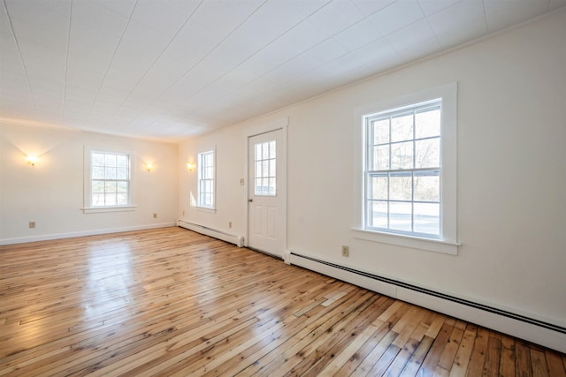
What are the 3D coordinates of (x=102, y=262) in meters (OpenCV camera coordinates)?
(-2.74, 1.13, 3.72)

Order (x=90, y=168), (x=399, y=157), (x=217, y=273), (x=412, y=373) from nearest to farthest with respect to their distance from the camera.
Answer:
(x=412, y=373) → (x=399, y=157) → (x=217, y=273) → (x=90, y=168)

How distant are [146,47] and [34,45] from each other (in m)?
0.98

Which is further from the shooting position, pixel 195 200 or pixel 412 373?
pixel 195 200

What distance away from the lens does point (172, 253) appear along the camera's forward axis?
423cm

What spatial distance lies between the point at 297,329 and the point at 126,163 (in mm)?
6151

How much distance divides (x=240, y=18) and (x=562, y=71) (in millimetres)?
2378

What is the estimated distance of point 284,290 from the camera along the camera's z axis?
109 inches

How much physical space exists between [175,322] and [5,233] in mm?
5109

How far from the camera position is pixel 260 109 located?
394 cm

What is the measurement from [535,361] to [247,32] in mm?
3176

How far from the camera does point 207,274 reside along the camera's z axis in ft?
10.8

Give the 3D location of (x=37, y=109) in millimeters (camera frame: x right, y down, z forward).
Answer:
(-3935, -1276, 3930)

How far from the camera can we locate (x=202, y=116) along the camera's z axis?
4328 mm

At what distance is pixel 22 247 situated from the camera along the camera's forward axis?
14.8 ft

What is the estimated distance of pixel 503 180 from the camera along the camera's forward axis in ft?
6.64

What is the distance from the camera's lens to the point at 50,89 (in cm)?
315

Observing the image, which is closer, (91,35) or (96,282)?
(91,35)

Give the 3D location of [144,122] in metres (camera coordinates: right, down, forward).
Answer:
(-2.68, -1.28, 4.74)

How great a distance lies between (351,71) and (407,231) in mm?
1833

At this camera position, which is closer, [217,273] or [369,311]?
[369,311]

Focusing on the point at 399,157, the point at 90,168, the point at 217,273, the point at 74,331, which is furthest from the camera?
the point at 90,168

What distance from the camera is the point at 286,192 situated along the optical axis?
3838 mm
